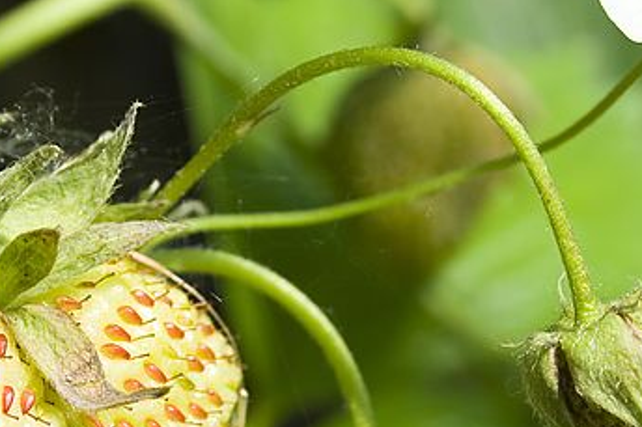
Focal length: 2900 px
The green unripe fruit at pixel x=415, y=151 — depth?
The camera is 0.186 metres from the green unripe fruit at pixel x=415, y=151.
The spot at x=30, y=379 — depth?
The camera is 0.135 metres from the spot at x=30, y=379.
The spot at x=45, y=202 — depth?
The camera is 0.135 metres from the spot at x=45, y=202.
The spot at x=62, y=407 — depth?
The camera is 0.136 metres from the spot at x=62, y=407.
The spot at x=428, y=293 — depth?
The camera is 0.202 metres from the spot at x=428, y=293.
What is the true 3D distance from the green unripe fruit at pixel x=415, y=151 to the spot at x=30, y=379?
Best guess: 0.057 metres.
